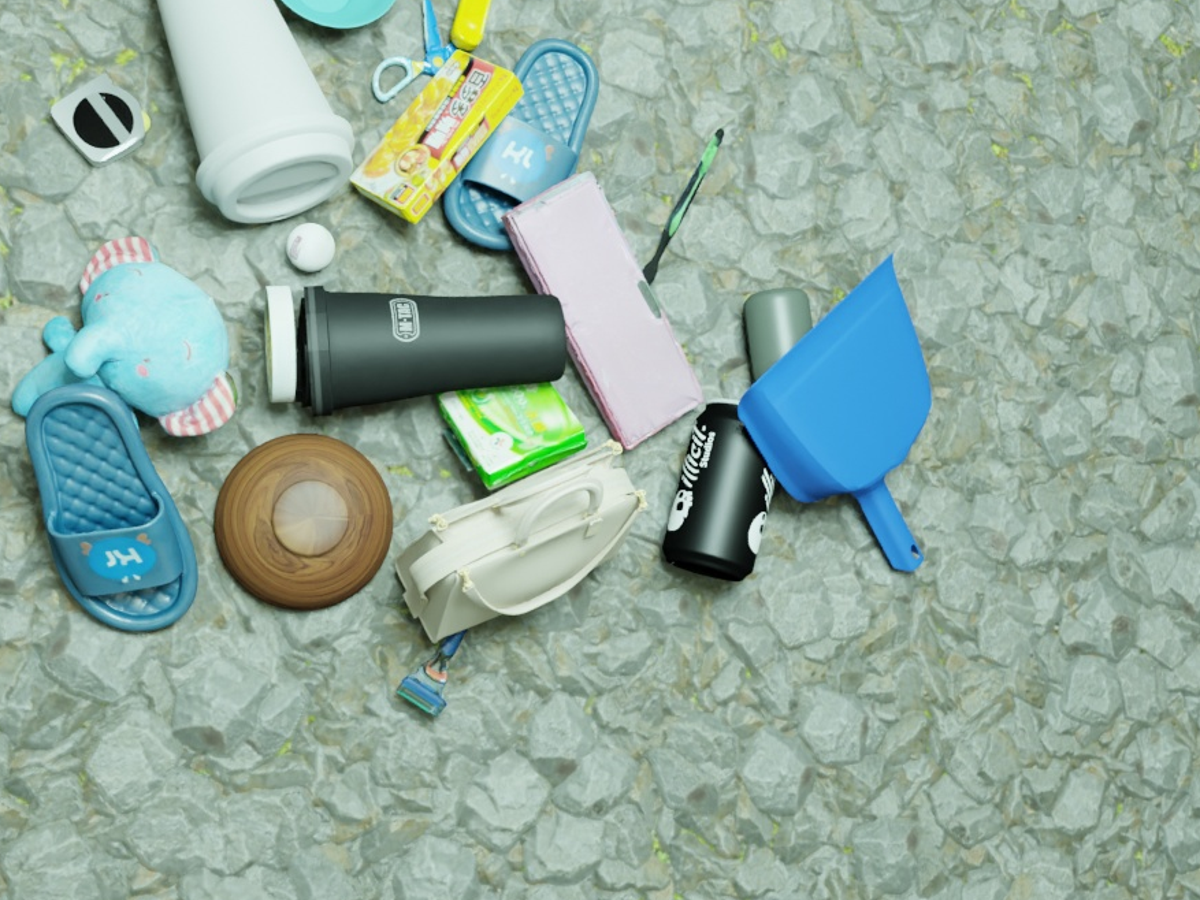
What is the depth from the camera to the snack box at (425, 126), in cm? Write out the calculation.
Opposite edges: (498, 65), (382, 206)
Real span across the line of sight: about 15.5 cm
Apparent span = sqrt((498 - 382)^2 + (206 - 65)^2) = 183 px
Focal length: about 1260 px
Depth = focal length * real span / apparent span = 1260 * 15.5 / 183 = 106.7 cm
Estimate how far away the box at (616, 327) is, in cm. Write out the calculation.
Opposite edges: (544, 191), (663, 429)
Real span across the line of sight: about 23.1 cm
Apparent span = sqrt((663 - 544)^2 + (429 - 191)^2) = 266 px
Depth = focal length * real span / apparent span = 1260 * 23.1 / 266 = 109.4 cm
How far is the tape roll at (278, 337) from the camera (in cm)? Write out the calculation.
Opposite edges: (281, 285), (281, 404)
Real span across the line of sight: about 9.6 cm
Apparent span = 404 - 285 = 119 px
Depth = focal length * real span / apparent span = 1260 * 9.6 / 119 = 101.6 cm
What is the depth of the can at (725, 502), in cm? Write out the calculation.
Opposite edges: (735, 405), (688, 571)
Real span across the line of sight: about 15.1 cm
Apparent span = sqrt((735 - 688)^2 + (571 - 405)^2) = 173 px
Depth = focal length * real span / apparent span = 1260 * 15.1 / 173 = 110.0 cm
